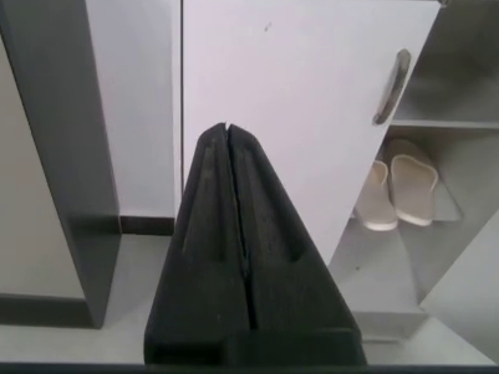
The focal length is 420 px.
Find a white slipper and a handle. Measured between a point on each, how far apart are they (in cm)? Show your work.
White slipper: pixel (415, 175), depth ≈ 76.4 cm
Handle: pixel (403, 56), depth ≈ 40.9 cm
Gap in the image plane ≈ 24.4 cm
Depth gap = 76.4 − 40.9 = 35.5 cm
Total distance = √(gap in the image plane² + depth gap²) = √(24.4² + 35.5²) = 43.1 cm
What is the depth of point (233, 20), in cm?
39.3
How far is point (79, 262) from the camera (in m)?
0.719
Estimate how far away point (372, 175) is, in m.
0.767
